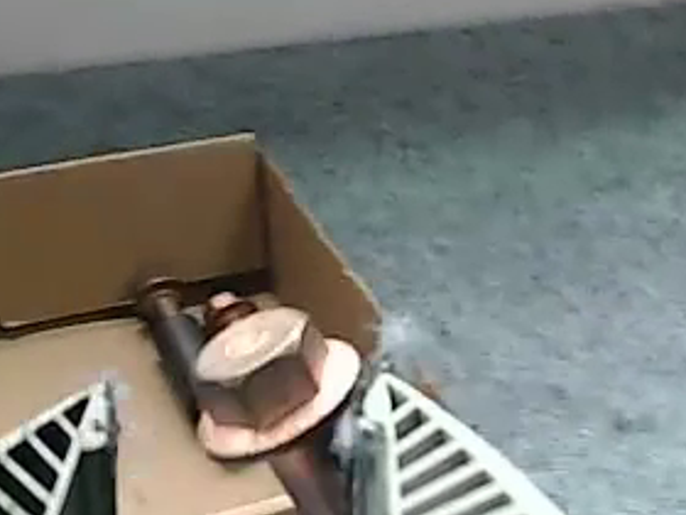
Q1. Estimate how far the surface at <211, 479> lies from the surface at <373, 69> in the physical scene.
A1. In the real scene, the surface at <373, 69> and the surface at <211, 479> are separated by 27.0 centimeters, point to point.

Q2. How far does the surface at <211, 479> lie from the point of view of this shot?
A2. The z-distance from the camera to the surface at <211, 479> is 33.3 centimeters.

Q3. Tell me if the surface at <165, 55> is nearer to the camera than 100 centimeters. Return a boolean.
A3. True

